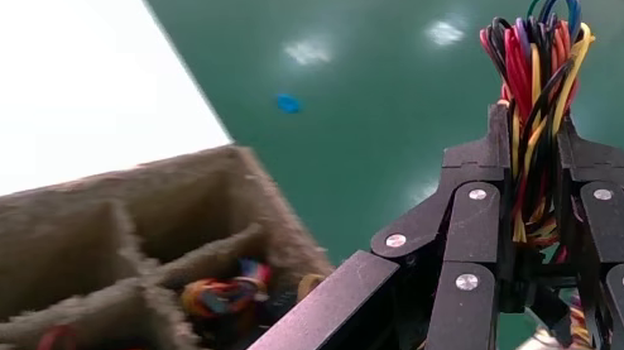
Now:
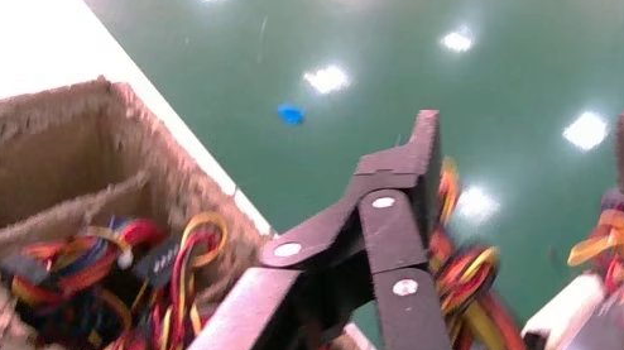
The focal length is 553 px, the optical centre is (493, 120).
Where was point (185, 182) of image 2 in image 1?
[287, 237]
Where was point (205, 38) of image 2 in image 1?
[214, 14]
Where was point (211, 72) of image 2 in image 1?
[217, 50]
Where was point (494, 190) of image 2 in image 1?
hidden
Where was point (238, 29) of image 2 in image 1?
[246, 10]
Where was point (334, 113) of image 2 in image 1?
[327, 106]
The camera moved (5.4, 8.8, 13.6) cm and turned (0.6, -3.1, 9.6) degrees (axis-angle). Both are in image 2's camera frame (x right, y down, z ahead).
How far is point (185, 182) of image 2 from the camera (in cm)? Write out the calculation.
In image 1: (287, 237)
Lens distortion: small
Corrected for the turn = (287, 237) rotated by (-0.6, 3.1, -9.6) degrees = (342, 271)
Shift in x = 342 - 185 = 157 px
Pixels from centre = 342 - 493 = -151 px
Depth = (focal length * move right - pixels from centre * move ahead) / shift = (553 * 5.4 - (-151) * 13.6) / 157 = (2986.2 - (-2053.6)) / 157 = 5039.8 / 157 = 32.1 cm
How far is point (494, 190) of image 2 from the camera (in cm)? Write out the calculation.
In image 1: hidden, so can't triangulate
Estimated depth ≈ 181.4 cm
